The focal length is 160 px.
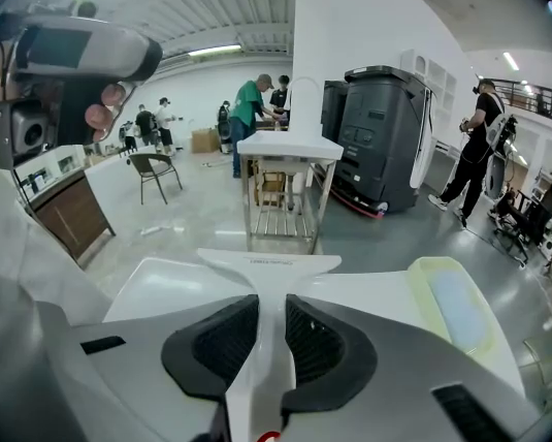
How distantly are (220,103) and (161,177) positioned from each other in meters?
2.65

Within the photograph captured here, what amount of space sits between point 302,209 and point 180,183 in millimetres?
1830

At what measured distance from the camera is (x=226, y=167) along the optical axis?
273.2 cm

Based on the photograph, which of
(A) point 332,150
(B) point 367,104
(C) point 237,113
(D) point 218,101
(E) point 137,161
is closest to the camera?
(A) point 332,150

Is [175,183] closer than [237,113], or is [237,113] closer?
[237,113]

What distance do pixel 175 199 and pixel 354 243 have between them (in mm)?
1967

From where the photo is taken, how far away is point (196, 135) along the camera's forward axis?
136.49 inches

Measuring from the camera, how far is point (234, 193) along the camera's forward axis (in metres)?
1.91

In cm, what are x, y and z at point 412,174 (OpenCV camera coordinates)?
(101.2, -34.7, 92.4)

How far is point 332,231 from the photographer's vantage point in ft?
3.06

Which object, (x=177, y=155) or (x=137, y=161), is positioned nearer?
(x=137, y=161)

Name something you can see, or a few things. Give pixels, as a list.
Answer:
- squeegee (267, 264)

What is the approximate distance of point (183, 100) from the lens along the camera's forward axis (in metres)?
3.26

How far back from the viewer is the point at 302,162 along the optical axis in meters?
0.72

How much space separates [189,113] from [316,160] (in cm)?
467.1

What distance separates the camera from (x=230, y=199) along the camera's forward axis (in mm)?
1794

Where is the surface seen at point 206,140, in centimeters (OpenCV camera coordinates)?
(-175.8, -205.2, 352.4)

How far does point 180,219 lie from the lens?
4.743ft
